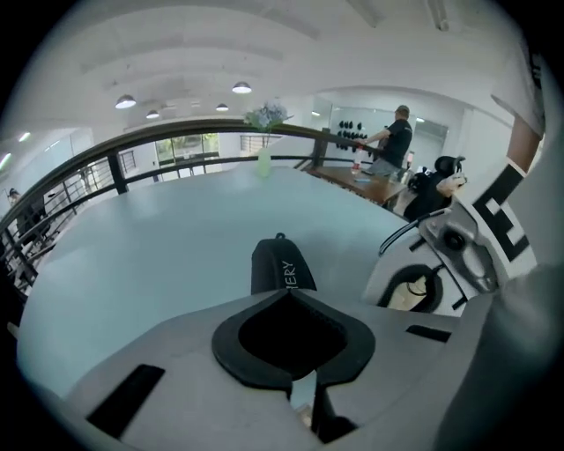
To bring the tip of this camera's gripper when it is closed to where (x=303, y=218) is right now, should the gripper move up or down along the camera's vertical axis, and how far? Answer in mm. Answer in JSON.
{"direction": "up", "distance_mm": 66}

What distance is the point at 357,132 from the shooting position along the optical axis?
137.67 inches

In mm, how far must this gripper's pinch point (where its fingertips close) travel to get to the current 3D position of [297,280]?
15

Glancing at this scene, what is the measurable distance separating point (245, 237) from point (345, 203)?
0.343 metres

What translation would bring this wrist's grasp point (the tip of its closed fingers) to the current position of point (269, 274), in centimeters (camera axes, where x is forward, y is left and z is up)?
(2.1, 2.5, 0.2)

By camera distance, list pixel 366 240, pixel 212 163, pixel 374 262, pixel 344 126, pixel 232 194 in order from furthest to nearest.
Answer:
pixel 344 126 → pixel 212 163 → pixel 232 194 → pixel 366 240 → pixel 374 262

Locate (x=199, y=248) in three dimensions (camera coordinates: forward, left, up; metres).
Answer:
(0.208, 0.152, -0.043)

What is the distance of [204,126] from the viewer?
51.3 cm

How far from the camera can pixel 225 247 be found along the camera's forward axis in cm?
21.9

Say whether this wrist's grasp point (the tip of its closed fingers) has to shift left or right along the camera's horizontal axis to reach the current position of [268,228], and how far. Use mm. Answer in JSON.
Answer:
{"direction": "left", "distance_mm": 45}

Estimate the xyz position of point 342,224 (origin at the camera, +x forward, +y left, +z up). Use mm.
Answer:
(317, -140, 0)

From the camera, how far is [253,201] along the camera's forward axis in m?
0.369

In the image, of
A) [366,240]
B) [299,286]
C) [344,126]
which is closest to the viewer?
[299,286]

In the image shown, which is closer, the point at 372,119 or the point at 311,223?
the point at 311,223

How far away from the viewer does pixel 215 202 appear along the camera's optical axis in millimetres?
347

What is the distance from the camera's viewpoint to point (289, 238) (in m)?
0.255

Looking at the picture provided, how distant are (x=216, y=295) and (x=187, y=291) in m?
0.044

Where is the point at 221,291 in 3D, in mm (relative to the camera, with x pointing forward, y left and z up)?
(156, 85, -89)

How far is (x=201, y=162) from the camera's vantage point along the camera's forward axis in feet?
2.087

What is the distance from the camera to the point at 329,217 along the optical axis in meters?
0.337

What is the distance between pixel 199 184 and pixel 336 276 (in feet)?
1.777

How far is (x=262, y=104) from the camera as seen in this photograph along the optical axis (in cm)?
36.5

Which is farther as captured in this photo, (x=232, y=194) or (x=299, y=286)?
(x=232, y=194)

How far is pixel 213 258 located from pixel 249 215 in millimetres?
138

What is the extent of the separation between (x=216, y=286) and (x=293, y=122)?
4476mm

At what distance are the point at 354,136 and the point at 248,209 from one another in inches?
193.38

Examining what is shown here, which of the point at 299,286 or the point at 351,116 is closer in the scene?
the point at 299,286
